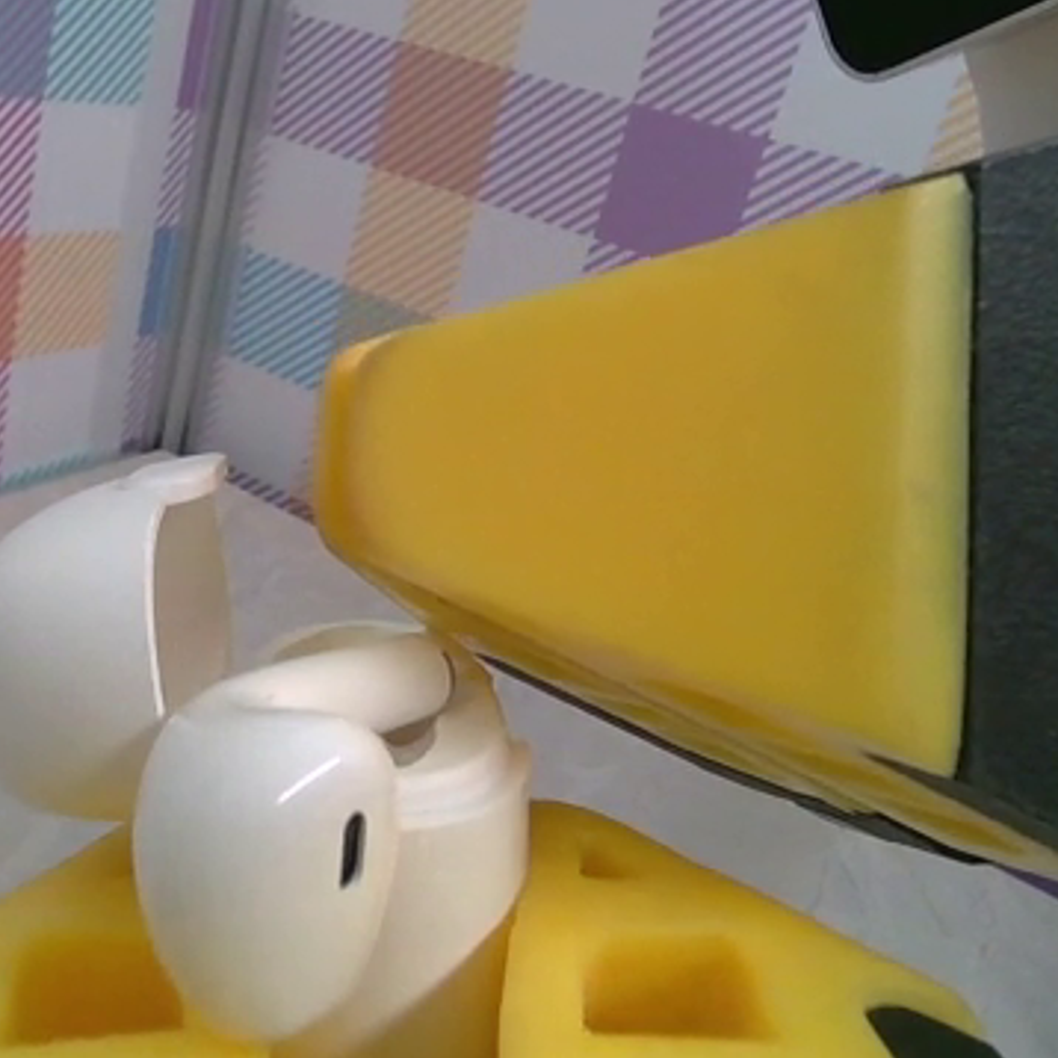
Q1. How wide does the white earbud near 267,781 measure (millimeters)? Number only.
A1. 14

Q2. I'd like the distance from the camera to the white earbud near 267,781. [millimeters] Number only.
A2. 59

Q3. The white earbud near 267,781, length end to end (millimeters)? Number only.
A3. 24

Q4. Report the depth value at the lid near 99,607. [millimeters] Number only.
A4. 67

